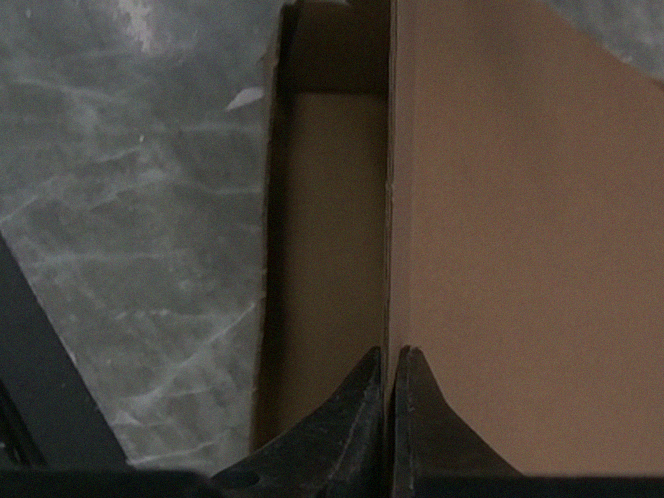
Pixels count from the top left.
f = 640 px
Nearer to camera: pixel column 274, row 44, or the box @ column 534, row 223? the box @ column 534, row 223
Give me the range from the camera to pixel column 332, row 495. 2.7 in
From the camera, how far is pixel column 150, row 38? 11.4 in
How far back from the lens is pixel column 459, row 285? 7.3 in
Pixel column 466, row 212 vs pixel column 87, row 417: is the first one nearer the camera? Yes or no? yes
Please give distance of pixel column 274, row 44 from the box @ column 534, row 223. 4.9 in
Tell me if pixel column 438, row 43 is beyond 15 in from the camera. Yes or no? no
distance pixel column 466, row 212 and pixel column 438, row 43 2.0 in
